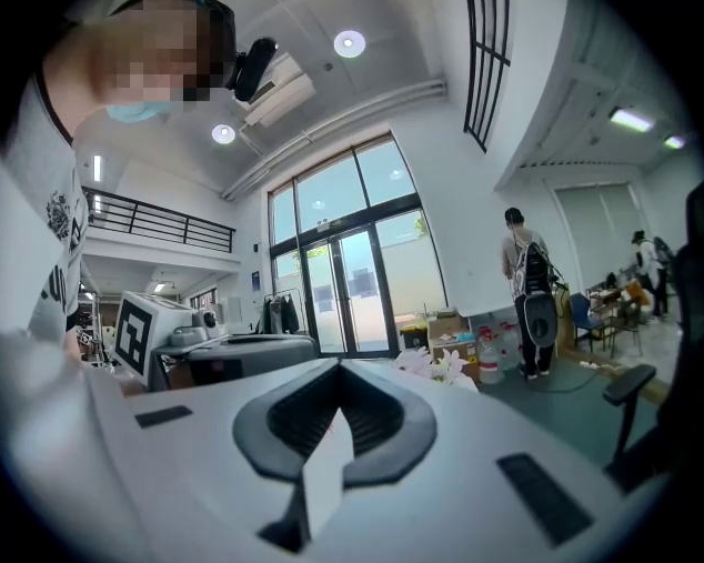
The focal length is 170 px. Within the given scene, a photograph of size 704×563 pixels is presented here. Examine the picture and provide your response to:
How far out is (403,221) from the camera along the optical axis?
107.56 inches

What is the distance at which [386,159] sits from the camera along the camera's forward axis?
2.842 metres

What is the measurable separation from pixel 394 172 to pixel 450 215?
4.508ft

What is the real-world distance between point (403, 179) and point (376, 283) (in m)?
1.963

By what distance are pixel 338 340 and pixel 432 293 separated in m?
1.857

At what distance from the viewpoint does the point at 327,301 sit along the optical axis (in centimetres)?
316.8

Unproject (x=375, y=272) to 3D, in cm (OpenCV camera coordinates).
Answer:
(40.7, -15.1, 285.3)

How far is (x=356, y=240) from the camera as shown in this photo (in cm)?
301.1

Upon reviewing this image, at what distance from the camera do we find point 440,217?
225.7 centimetres

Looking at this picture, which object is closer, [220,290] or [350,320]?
[350,320]

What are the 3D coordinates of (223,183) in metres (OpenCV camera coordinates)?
(-3.504, -2.712, 3.509)

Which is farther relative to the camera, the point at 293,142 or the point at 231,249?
the point at 231,249

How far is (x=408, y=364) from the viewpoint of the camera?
345 mm

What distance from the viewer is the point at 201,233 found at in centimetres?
307.8

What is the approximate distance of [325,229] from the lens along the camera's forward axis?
3.154m

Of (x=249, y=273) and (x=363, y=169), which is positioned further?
(x=249, y=273)

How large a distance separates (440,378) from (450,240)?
238.6 cm

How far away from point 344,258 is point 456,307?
202.0 centimetres

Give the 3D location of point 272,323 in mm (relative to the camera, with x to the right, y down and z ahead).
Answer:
(-1504, 809, 2954)

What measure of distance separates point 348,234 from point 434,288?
1.777 m

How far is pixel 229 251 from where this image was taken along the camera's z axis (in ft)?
12.356
